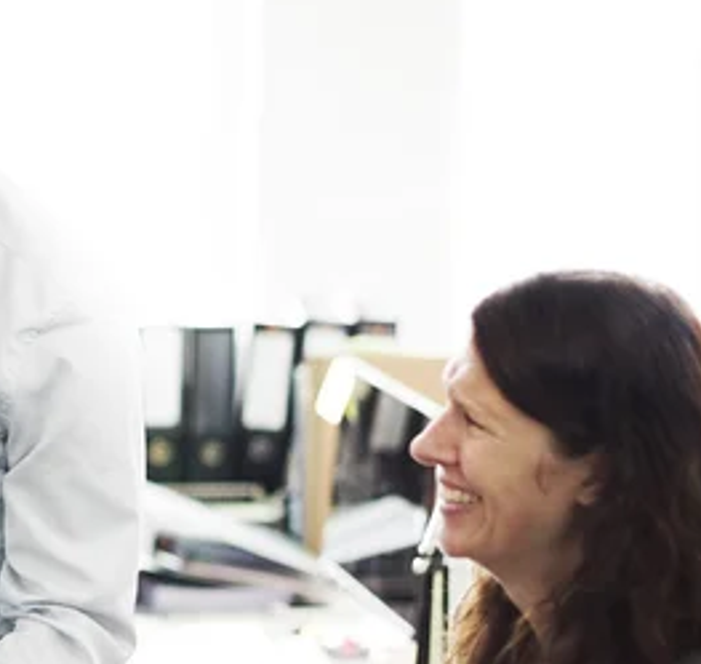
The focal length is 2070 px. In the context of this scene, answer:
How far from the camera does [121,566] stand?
1.87 meters

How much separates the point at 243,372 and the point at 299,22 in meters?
1.01

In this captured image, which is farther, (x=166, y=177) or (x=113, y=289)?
(x=166, y=177)

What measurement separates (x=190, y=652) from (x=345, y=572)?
1.34 ft

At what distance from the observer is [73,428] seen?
1833 millimetres

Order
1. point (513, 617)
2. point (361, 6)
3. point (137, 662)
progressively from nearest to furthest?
point (513, 617) → point (137, 662) → point (361, 6)

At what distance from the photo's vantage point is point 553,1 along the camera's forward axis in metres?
5.01

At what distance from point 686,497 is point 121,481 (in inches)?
23.1

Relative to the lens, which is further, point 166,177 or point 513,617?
point 166,177

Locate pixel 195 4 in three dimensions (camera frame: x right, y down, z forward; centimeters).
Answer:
(-36, -76, 484)

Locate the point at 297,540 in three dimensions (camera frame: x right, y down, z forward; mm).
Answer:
(-99, 387, 3844)

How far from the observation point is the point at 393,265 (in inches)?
183

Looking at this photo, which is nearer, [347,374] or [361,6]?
[347,374]

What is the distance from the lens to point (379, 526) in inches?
123

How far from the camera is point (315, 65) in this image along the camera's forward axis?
4.61 m

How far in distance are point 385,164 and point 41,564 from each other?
2.90 m

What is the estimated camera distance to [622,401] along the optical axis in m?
1.49

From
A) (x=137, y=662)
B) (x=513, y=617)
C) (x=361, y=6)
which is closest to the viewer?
(x=513, y=617)

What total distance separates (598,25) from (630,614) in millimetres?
3709

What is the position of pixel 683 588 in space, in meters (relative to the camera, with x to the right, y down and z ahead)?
(0.23, 0.18, 1.46)

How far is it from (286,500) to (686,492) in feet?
8.25

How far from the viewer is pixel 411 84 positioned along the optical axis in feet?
15.2

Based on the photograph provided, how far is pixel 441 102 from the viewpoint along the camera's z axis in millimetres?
4644
